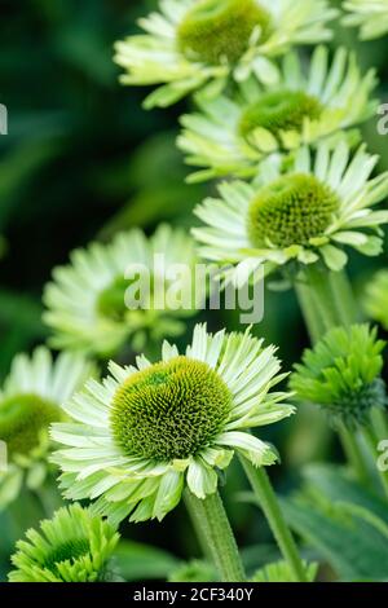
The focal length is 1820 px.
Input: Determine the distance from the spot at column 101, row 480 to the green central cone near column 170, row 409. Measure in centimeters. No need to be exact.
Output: ~4 cm
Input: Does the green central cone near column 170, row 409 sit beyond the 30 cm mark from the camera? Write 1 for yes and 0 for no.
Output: 1
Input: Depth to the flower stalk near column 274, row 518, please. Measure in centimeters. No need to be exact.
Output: ~54 cm
